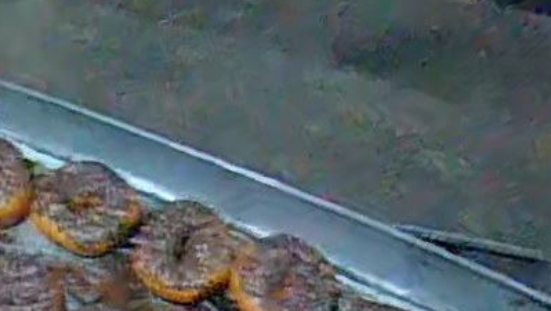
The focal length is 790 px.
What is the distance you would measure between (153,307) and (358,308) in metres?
0.18

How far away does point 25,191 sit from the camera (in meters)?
0.74

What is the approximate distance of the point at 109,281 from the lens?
0.71 m

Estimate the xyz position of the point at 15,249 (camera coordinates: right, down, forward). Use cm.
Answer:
(-24.0, 8.6, 70.7)

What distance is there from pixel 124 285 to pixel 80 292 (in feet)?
0.13

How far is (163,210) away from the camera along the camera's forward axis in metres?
0.76

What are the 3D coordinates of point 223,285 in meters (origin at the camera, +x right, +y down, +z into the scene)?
(-0.047, 0.117, 0.708)

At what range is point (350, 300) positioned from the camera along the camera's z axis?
0.73 m

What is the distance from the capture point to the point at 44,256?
2.314ft

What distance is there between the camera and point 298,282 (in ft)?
2.38

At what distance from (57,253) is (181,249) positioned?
0.380 feet

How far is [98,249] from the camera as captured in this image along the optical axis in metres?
0.72

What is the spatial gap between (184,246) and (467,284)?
26.6 cm

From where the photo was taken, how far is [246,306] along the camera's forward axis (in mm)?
702

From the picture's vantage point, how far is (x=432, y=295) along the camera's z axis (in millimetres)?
783

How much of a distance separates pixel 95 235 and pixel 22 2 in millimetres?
321

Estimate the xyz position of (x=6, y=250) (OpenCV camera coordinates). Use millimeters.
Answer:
(-250, 88, 707)
